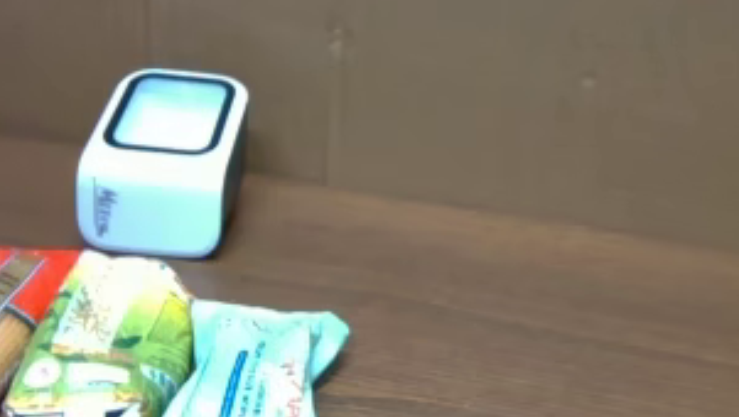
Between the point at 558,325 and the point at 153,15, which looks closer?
the point at 558,325

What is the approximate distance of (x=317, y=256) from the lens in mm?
547

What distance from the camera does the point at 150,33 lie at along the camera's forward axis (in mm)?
651

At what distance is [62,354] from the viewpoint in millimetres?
355

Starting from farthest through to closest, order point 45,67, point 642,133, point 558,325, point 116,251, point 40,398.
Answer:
point 45,67
point 642,133
point 116,251
point 558,325
point 40,398

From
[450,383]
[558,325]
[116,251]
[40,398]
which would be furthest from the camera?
[116,251]

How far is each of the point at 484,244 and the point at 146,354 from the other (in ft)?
0.91

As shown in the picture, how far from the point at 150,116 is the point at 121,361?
8.90 inches

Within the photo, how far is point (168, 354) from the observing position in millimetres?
393

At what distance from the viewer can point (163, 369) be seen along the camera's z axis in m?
0.38

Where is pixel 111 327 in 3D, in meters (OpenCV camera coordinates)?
(-0.121, 0.057, 0.394)

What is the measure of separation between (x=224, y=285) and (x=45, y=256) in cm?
10.2

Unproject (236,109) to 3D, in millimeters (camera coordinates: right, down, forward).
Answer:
(-88, -67, 559)

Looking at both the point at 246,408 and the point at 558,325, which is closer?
the point at 246,408

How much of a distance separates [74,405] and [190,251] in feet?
0.65

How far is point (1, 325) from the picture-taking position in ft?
1.31

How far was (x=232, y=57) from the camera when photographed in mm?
642

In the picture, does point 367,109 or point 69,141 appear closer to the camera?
point 367,109

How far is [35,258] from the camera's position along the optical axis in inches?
17.67

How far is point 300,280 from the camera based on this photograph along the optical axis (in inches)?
20.20

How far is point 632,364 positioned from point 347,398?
169 mm

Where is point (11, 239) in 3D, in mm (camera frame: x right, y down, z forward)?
(-227, 20, 540)
